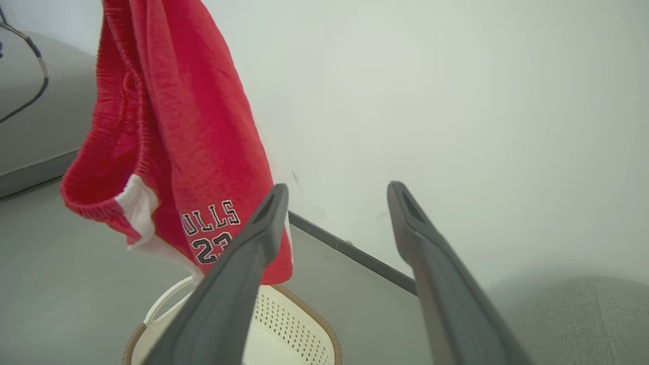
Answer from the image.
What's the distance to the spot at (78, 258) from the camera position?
Somewhere near 0.58 m.

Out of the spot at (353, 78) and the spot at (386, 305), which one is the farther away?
The farther one is the spot at (386, 305).

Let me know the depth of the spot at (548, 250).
About 0.39 m from the camera.

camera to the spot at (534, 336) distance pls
Approximately 0.41 m.

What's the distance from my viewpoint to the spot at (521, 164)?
Its depth is about 0.37 m.

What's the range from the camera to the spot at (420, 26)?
The spot at (420, 26) sits about 0.36 m away.

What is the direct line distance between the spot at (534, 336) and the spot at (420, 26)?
Approximately 0.54 m.

